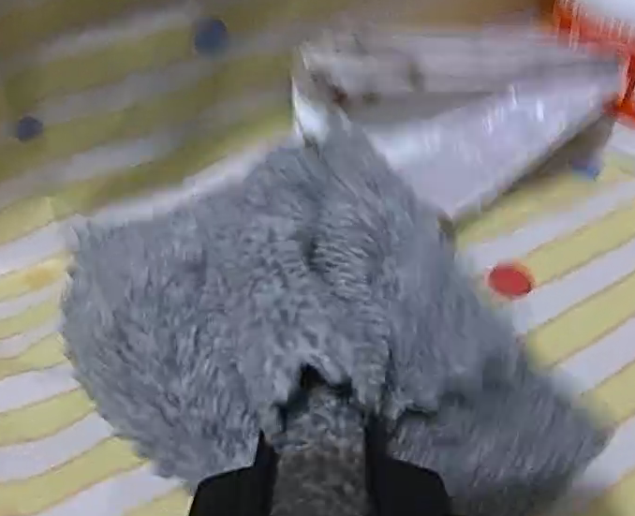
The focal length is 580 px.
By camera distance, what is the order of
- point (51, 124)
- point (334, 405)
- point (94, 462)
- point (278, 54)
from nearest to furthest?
1. point (334, 405)
2. point (94, 462)
3. point (51, 124)
4. point (278, 54)

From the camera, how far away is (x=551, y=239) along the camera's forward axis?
0.192 meters

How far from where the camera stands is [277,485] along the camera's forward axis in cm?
9.0

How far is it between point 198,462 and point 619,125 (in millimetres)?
210

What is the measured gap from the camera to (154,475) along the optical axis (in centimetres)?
13.7

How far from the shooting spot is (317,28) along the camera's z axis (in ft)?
0.740

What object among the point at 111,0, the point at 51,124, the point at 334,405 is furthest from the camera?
the point at 51,124

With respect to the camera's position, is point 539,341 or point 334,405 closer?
point 334,405

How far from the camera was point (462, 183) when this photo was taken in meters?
0.195

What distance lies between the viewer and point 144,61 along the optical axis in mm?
199

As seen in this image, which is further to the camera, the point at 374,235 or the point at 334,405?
the point at 374,235

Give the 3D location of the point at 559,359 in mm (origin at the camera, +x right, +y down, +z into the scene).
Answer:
(71, 29, 157)

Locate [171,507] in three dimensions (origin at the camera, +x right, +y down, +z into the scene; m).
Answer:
(-0.036, 0.061, 0.130)

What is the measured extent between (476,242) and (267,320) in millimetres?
98

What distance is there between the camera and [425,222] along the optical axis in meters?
0.159

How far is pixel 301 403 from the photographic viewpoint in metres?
0.109

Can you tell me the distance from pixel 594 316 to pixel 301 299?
0.328ft

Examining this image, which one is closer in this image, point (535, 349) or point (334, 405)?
point (334, 405)

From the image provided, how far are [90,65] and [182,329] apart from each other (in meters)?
0.116

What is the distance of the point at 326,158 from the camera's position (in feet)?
0.581

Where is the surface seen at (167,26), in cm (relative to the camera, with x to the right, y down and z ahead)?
(-5.5, -8.5, 19.4)

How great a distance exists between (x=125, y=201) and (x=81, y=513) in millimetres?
136

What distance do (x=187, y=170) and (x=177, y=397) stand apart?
13.2 cm
